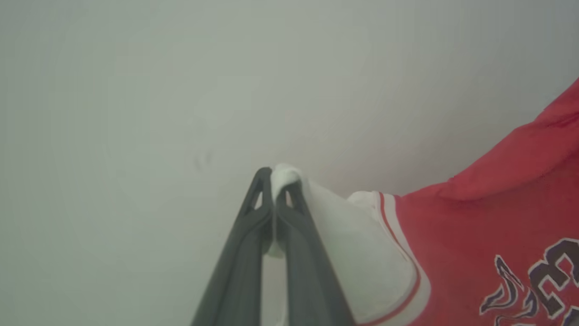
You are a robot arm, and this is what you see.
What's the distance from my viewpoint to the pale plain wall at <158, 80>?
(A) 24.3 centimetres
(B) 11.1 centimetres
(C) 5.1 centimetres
A
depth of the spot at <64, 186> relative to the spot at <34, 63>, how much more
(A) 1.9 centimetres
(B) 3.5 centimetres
B
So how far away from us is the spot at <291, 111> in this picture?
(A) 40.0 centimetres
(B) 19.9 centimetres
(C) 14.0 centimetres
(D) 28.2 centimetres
D
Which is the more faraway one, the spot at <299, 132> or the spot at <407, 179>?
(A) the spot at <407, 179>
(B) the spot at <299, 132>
A
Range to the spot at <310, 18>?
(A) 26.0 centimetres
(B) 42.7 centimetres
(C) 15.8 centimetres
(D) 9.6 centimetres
A
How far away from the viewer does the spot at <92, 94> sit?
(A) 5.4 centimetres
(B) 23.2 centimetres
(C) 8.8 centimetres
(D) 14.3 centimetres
B
